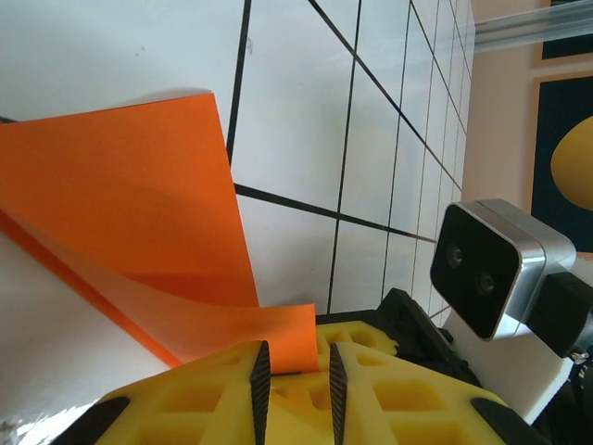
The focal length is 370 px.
Please report the distance between the lens and the paper at (120,212). I need it in cm.

10.1cm

How far does the point at (53,25) lie from the point of view of this shot? I need it in cm.

8.4cm

Can you see whether the point at (580,233) or the point at (465,372) is farther from the camera?

the point at (580,233)

What's the camera's distance to the point at (143,282)? I need it in cm.

10.9cm

The point at (536,339) is how far from the camera? I need it in cm.

13.1cm

